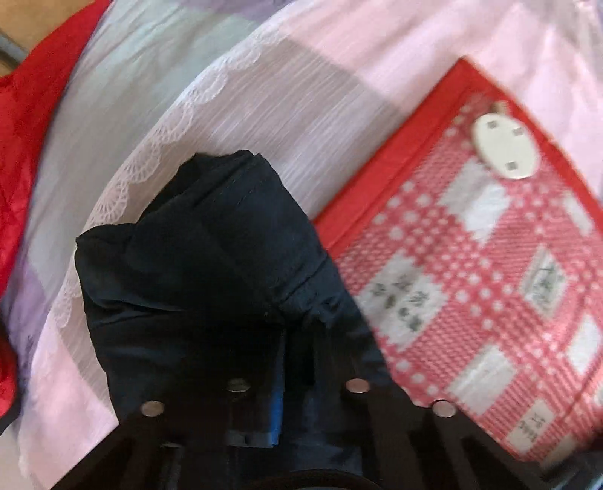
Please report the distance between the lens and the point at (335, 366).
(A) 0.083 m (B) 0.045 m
A
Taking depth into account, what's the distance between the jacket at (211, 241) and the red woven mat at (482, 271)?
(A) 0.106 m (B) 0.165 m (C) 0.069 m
B
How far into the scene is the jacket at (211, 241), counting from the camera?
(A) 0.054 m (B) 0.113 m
B
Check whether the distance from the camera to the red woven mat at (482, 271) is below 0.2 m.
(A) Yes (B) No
A
